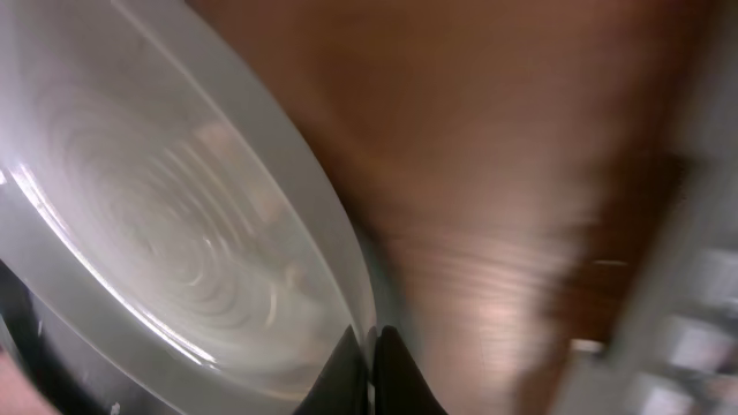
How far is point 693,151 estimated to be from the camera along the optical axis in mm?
213

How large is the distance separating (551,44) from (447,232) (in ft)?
0.414

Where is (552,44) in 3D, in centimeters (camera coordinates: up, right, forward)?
(8.9, 10.3, 20.4)

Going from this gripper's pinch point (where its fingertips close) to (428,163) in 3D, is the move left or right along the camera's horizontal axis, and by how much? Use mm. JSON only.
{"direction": "right", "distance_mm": 40}

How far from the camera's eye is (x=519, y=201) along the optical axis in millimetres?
238

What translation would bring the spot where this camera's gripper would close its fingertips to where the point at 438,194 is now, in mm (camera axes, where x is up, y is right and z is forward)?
(43, 48, 149)

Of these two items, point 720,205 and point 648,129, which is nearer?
point 720,205

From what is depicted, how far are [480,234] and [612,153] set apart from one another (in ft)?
0.299

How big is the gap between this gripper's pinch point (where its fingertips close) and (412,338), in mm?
209

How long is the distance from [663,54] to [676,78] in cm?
1.5

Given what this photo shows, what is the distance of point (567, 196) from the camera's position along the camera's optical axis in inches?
9.17

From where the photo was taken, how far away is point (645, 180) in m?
0.223

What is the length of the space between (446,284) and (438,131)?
4.30 inches

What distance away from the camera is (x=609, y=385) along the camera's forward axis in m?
0.246

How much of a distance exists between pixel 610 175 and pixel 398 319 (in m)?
0.172

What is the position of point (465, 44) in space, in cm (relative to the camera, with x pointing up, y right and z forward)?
(9.1, 5.6, 21.0)

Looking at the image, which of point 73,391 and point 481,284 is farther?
point 73,391

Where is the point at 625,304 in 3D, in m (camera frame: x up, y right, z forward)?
(-0.068, 0.178, 0.254)

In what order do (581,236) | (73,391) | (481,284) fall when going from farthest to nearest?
(73,391) → (481,284) → (581,236)

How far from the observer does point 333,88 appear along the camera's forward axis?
228mm

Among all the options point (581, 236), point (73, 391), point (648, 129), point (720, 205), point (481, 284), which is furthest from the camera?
point (73, 391)

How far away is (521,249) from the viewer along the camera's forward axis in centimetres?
25.0

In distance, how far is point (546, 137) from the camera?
222mm

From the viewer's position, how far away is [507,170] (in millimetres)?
232

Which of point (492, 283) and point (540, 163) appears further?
point (492, 283)

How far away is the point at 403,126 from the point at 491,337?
171 millimetres

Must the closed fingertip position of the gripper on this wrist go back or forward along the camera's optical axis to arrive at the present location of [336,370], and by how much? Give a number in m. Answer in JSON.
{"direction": "back", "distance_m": 0.027}
